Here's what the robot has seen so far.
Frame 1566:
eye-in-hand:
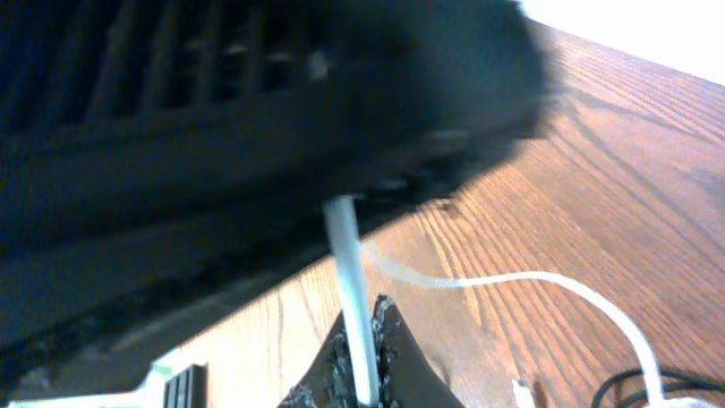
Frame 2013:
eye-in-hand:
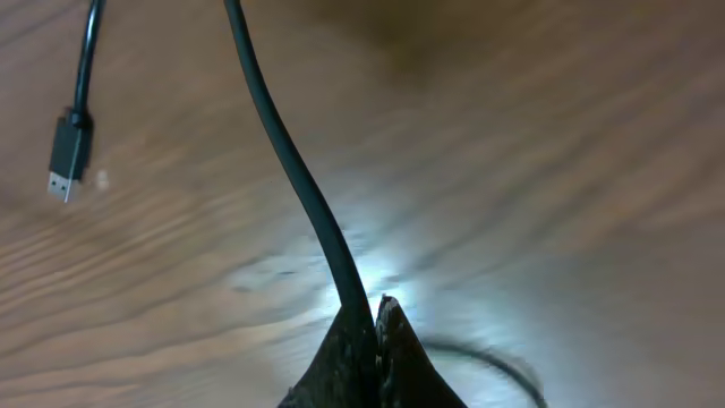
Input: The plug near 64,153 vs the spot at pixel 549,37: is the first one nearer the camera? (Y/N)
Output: N
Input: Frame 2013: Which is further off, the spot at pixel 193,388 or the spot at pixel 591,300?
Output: spot at pixel 193,388
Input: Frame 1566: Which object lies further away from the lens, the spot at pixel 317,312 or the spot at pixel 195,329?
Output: spot at pixel 317,312
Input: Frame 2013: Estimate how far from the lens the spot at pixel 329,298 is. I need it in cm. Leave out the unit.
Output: 19.7
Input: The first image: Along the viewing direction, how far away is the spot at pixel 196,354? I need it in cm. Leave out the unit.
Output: 58.5
